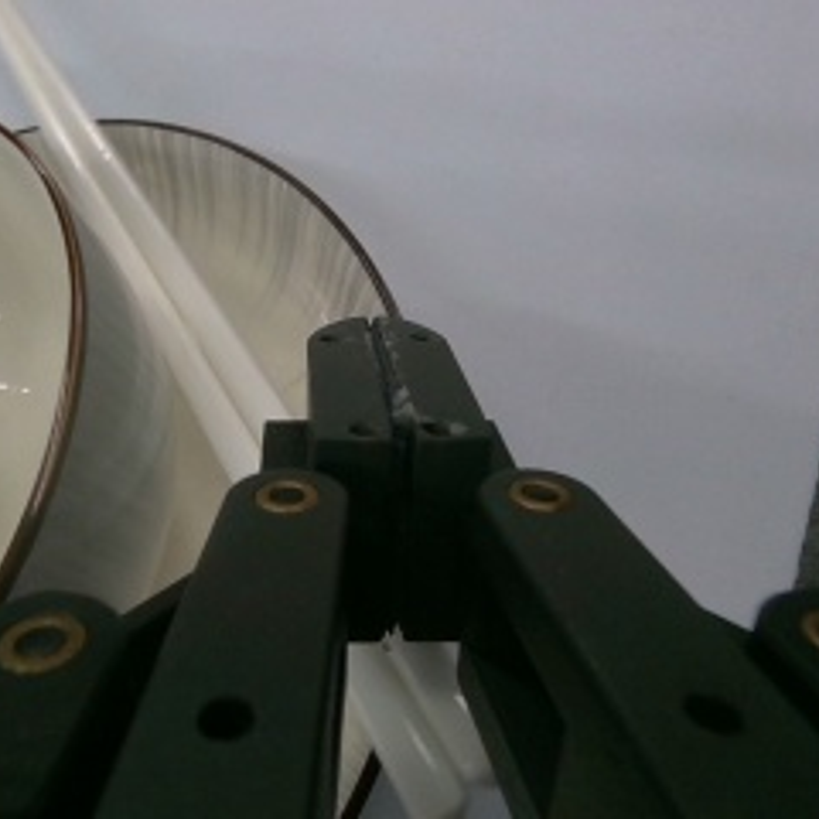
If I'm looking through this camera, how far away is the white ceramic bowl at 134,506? 9.7 centimeters.
